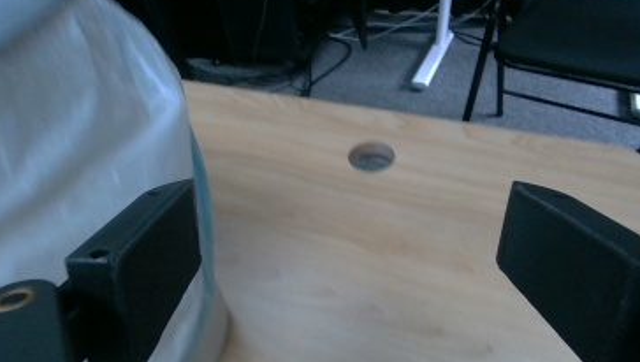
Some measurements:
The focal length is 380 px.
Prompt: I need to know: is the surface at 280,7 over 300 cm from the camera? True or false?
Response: false

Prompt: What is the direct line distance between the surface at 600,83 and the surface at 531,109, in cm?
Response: 61.8 cm

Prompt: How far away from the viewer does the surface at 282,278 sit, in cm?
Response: 31.9 cm

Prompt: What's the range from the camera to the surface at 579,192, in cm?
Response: 34.7 cm

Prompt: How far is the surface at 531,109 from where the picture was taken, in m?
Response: 1.395 m

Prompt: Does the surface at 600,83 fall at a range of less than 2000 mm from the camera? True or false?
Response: true

